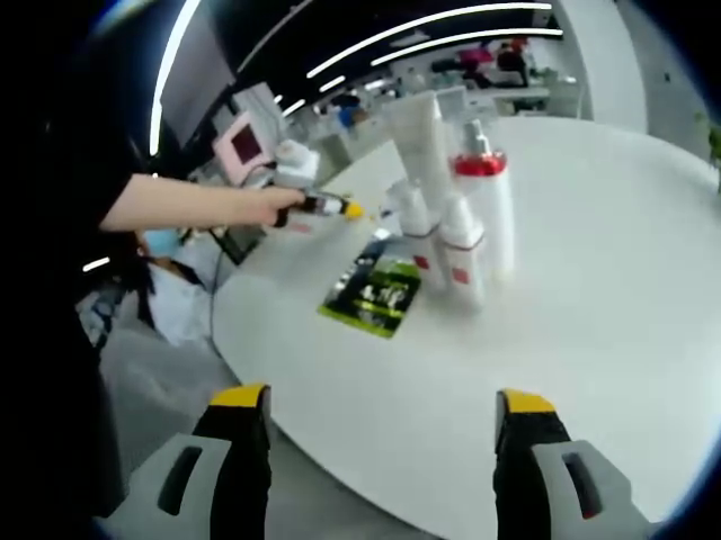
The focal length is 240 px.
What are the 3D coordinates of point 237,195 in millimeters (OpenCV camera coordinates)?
(-214, -134, 307)

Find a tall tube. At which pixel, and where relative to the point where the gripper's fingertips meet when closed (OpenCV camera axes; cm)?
(423,136), offset (2.6, -16.9, 3.2)

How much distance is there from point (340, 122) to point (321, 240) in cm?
293.6

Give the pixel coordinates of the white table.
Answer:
[608, 293]

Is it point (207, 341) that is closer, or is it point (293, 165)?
point (293, 165)

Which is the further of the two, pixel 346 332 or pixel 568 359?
pixel 346 332

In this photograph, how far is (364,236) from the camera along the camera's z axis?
1.276 ft

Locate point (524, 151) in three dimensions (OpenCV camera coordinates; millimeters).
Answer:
(346, -305, 417)

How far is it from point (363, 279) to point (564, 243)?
25.9cm

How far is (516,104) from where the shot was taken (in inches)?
63.23

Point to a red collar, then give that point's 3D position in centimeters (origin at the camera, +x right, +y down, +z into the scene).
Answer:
[480, 165], at (7.6, -8.4, 14.7)

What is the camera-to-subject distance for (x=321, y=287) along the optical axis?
0.338 m

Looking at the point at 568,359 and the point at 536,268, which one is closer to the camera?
the point at 568,359

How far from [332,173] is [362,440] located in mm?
3734

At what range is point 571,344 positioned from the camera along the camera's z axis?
14.6 cm

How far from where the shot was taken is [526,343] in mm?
168

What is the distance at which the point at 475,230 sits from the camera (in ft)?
0.510

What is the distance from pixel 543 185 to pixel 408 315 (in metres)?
0.323

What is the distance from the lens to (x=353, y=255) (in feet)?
1.186

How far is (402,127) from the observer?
167mm
